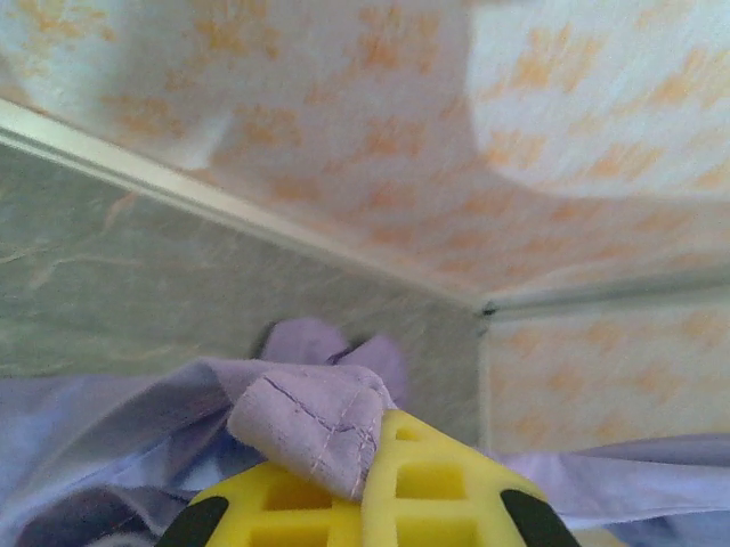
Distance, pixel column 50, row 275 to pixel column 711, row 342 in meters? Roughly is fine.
Approx. 0.74 m
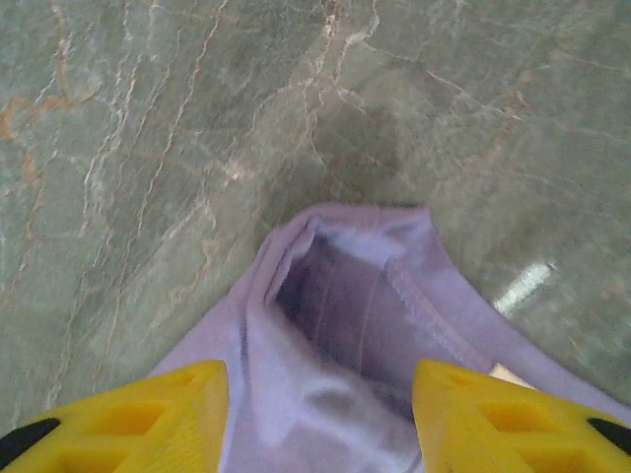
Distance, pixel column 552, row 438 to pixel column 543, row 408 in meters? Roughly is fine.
Approx. 0.01 m
